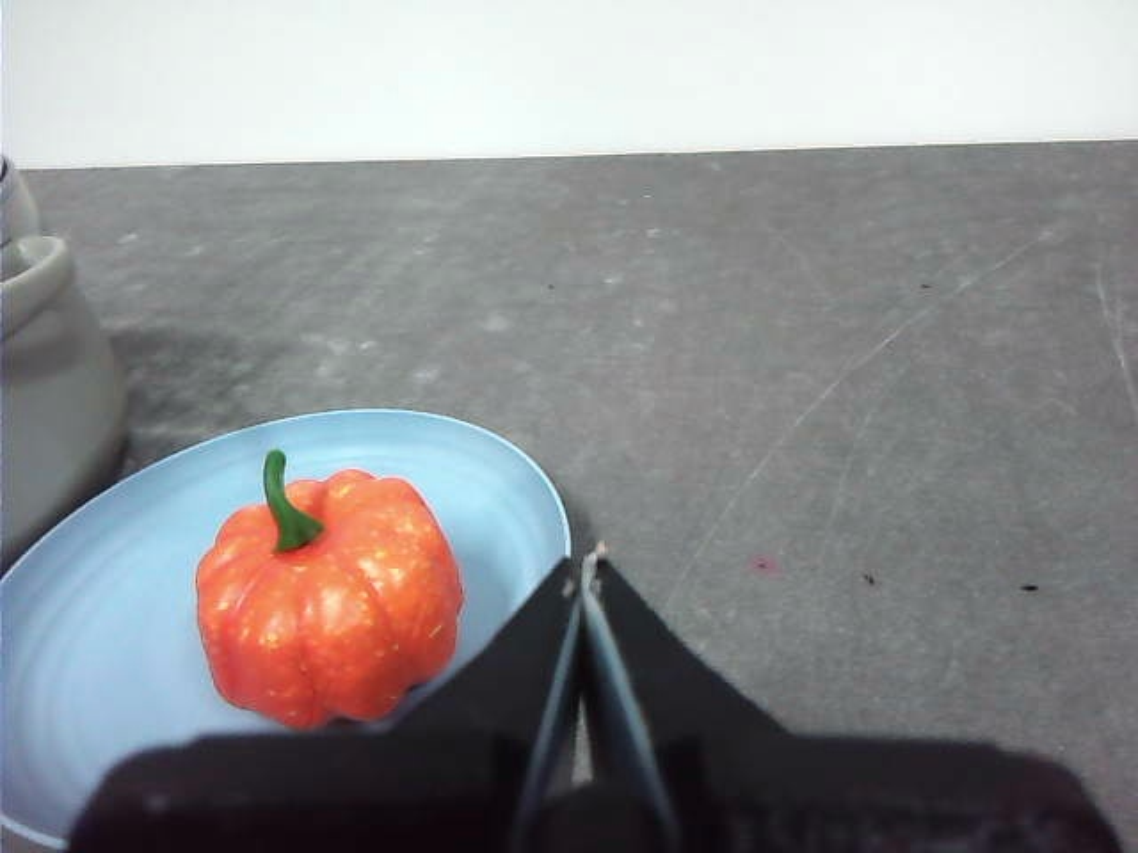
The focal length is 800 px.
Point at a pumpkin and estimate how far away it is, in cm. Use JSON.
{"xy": [329, 596], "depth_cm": 22.2}
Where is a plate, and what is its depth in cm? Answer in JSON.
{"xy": [107, 589], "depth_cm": 30.1}
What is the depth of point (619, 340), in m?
0.44
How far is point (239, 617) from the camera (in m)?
0.22
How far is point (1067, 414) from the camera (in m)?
0.35
